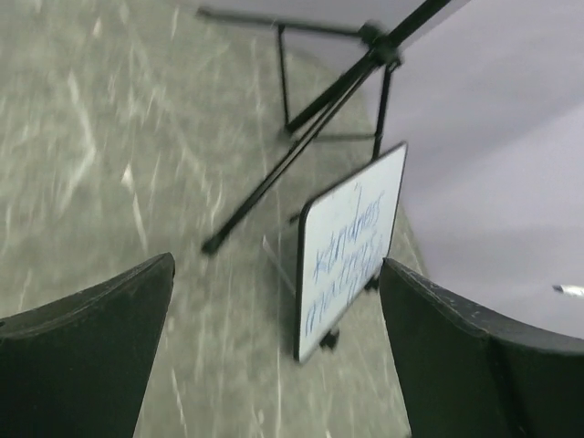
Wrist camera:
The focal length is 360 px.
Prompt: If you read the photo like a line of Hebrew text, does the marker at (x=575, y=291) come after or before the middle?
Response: before

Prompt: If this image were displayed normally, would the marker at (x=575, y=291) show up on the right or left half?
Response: right

